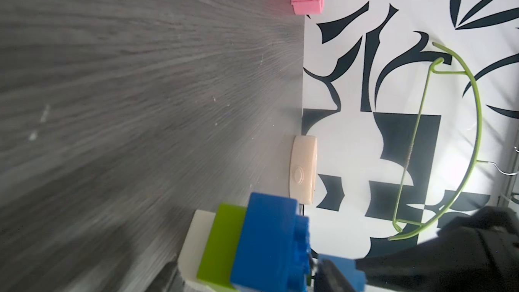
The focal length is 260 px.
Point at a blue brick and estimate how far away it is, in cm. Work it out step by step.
Position in the image: (272, 269)
Edge pixels: (237, 249), (308, 261)
Size in the image = √((308 - 237)² + (261 - 249)²) = 72 px
True size ≈ 2.7 cm
Depth = focal length · true size / size in the image = 260 · 2.7 / 72 = 9.8 cm
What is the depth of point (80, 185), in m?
0.072
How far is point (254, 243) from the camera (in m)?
0.100
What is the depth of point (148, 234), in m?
0.102
